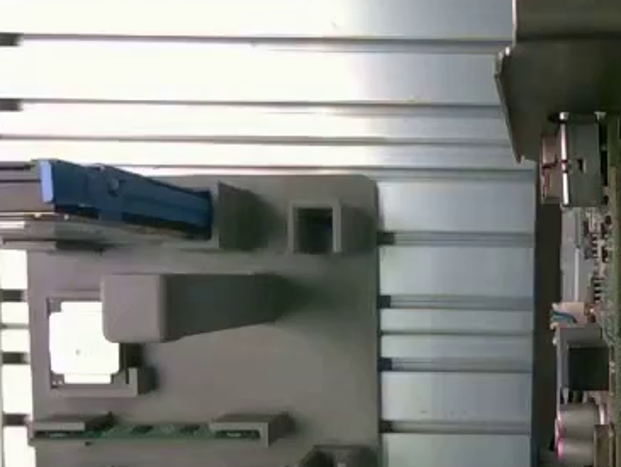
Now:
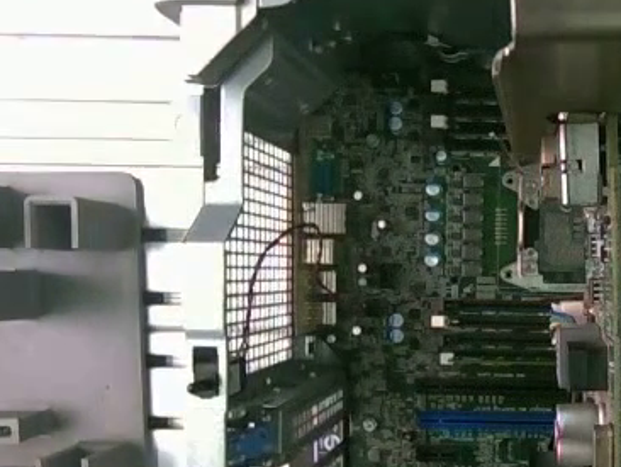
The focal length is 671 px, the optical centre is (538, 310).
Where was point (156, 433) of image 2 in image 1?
[387, 437]
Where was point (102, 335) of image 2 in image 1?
[338, 339]
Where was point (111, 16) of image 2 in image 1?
[349, 19]
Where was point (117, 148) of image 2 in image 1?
[354, 151]
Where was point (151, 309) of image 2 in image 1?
[383, 313]
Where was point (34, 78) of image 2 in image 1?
[272, 82]
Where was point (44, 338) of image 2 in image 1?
[279, 342]
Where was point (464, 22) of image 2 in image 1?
out of view
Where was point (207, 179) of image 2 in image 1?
hidden
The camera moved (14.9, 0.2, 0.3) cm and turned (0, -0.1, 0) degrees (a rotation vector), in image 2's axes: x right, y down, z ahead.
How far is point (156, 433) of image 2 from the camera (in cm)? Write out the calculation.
In image 1: (387, 437)
Lens distortion: small
Corrected for the turn = (387, 437) rotated by (0, 0.1, 0) degrees = (388, 437)
Parallax in x = 388 - 156 = 232 px
Pixels from centre = 388 - 538 = -150 px
Depth = (focal length × move right - pixels from centre × move ahead) / parallax = (671 × 14.9 - (-150) × 0.3) / 232 = (9997.9 - (-45)) / 232 = 10042.9 / 232 = 43.3 cm
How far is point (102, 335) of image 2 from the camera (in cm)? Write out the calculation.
In image 1: (338, 339)
Lens distortion: small
Corrected for the turn = (338, 339) rotated by (0, 0.1, 0) degrees = (339, 339)
Parallax in x = 339 - 102 = 237 px
Pixels from centre = 339 - 538 = -199 px
Depth = (focal length × move right - pixels from centre × move ahead) / parallax = (671 × 14.9 - (-199) × 0.3) / 237 = (9997.9 - (-59.7)) / 237 = 10057.6 / 237 = 42.4 cm
